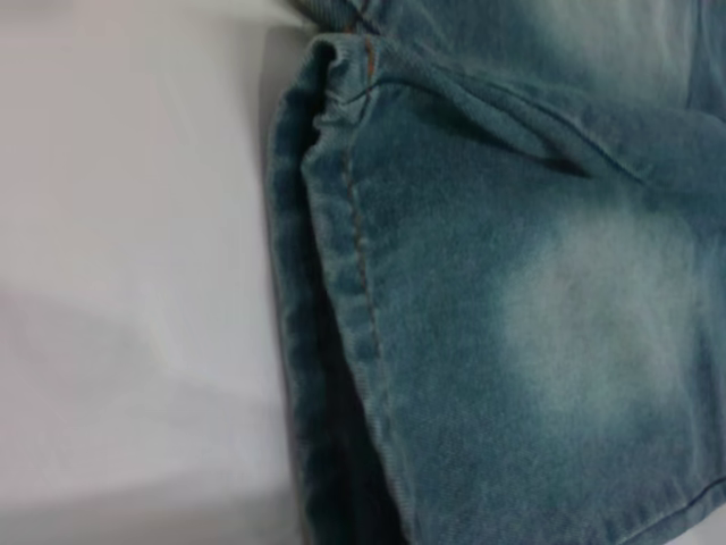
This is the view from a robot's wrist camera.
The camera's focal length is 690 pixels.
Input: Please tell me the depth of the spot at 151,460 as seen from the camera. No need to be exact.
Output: 0.15 m.
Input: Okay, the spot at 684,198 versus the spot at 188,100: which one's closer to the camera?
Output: The spot at 188,100.
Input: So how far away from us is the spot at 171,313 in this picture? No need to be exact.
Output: 0.15 m.
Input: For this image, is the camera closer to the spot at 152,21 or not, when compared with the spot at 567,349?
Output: Yep.
